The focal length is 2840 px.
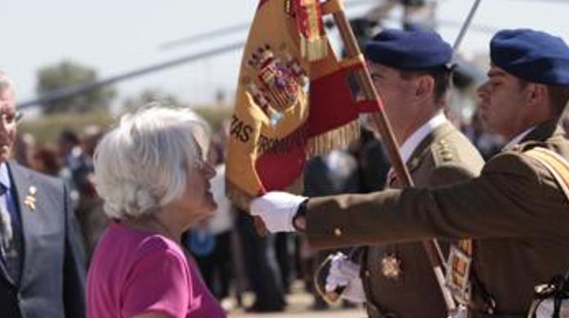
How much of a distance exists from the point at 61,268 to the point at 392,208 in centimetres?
204

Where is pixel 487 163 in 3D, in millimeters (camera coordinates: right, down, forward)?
(599, 12, 8362)

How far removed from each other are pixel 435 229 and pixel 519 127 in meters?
1.17

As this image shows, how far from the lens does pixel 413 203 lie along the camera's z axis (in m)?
8.22

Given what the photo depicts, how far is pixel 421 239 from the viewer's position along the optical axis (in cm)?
848

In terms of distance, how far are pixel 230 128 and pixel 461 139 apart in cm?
164

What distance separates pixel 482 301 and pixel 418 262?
2.67 ft

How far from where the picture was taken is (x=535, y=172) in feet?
27.3

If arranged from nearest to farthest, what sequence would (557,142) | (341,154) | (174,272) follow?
(174,272), (557,142), (341,154)

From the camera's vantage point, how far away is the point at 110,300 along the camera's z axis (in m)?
7.52

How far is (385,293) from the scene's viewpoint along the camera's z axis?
387 inches

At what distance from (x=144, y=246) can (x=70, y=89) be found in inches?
1670

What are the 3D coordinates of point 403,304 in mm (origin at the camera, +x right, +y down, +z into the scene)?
(410, 501, 9764)

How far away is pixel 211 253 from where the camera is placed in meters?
30.7

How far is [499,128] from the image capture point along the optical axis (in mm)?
9372

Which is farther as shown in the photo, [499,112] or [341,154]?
[341,154]

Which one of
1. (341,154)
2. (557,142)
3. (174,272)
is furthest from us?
(341,154)

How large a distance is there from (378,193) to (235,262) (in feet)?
77.0

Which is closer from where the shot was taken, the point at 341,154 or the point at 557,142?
the point at 557,142

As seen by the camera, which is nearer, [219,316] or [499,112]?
[219,316]

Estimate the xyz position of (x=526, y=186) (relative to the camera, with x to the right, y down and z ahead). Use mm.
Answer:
(712, 82, 8326)

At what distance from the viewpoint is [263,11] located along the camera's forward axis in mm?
9035

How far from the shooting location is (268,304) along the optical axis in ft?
99.3
